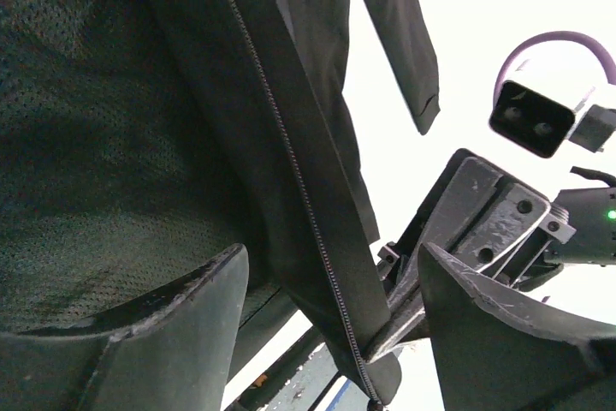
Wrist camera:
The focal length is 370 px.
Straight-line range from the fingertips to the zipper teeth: 7.6 cm.
